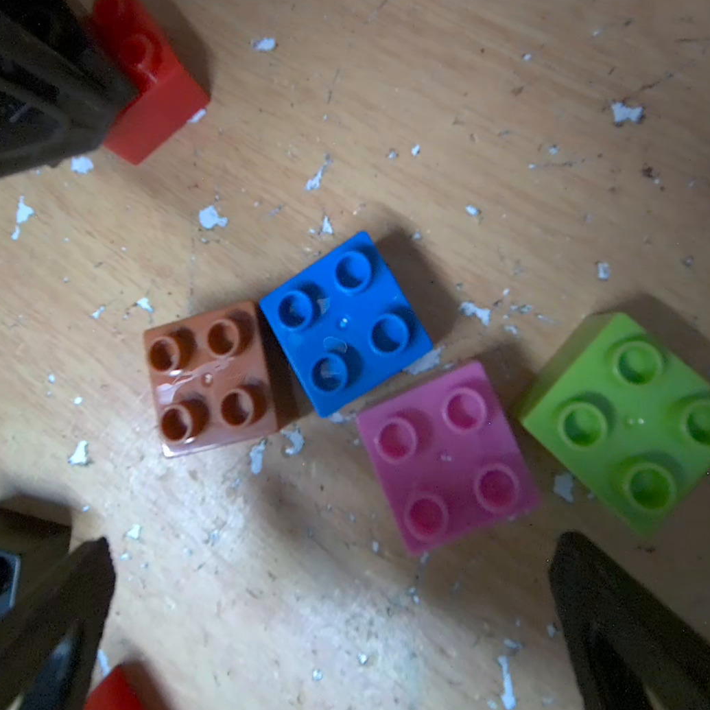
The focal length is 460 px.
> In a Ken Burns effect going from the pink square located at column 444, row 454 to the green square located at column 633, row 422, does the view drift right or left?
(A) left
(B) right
B
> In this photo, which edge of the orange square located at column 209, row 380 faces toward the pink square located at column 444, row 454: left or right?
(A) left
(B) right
B
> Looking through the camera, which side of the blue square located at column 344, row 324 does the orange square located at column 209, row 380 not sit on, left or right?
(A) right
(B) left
A
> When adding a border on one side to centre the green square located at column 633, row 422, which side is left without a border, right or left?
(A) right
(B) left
B
